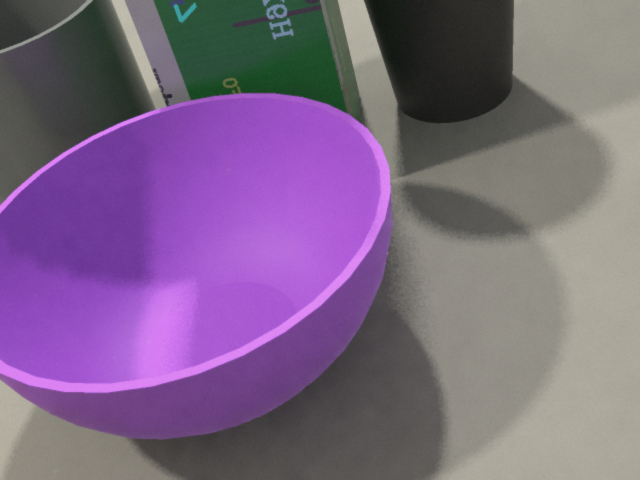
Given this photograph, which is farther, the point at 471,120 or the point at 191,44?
the point at 471,120

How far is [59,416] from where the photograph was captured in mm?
256

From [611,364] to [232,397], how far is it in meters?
0.12

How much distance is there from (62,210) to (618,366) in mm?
203

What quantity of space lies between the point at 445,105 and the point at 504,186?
0.179ft

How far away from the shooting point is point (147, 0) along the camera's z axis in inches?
12.46

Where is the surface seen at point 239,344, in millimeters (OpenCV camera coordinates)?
(-29, 37, 313)

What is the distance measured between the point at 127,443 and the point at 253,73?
0.14 m

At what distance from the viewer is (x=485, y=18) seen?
36.0cm

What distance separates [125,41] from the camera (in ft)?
1.30

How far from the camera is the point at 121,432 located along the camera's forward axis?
251mm

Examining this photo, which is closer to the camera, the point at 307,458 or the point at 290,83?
the point at 307,458

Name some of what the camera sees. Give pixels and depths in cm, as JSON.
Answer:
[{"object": "bowl", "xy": [192, 264], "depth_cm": 34.6}]

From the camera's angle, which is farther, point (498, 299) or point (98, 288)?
point (98, 288)

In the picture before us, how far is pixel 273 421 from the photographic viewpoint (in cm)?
28.8

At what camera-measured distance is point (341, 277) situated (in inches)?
9.53

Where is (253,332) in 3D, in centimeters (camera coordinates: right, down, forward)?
(-2.4, 3.3, 31.6)

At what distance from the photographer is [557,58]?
0.41 meters
